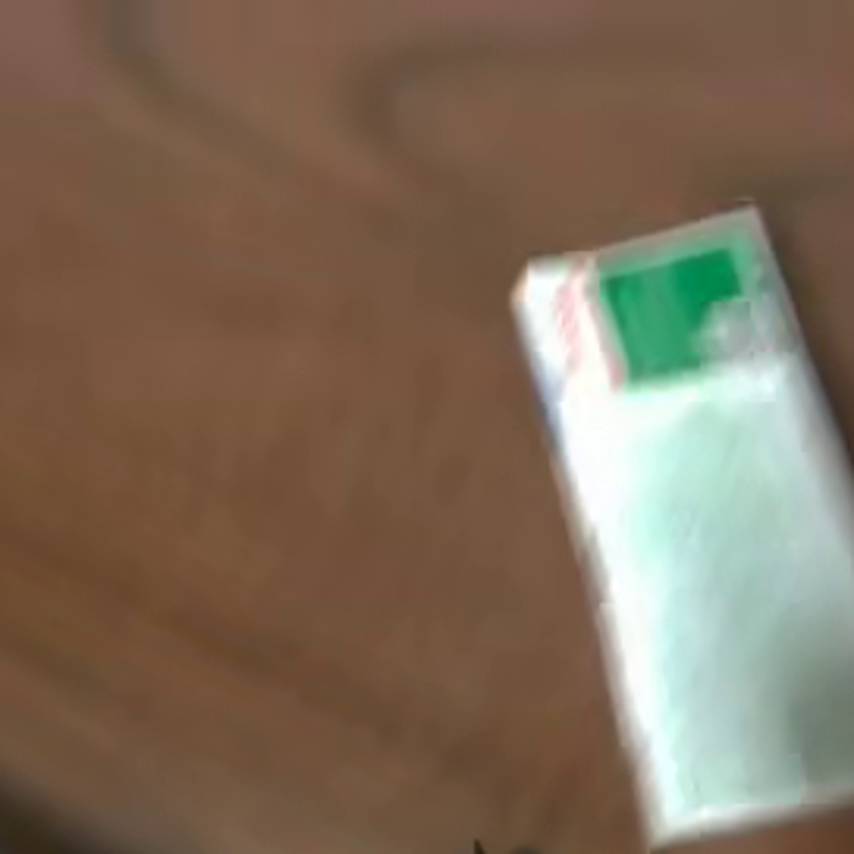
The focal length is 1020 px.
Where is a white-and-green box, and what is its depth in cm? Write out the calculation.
Location: (736, 535)
Edge pixels: (659, 232), (806, 814)
Size in pixels = sqrt((806 - 659)**2 + (814 - 232)**2) = 600 px
Real size ~ 12.2 cm
Depth = focal length * real size / size in pixels = 1020 * 12.2 / 600 = 20.7 cm
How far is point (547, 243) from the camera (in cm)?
25.2
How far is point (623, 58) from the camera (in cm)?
26.6
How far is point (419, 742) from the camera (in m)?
0.218
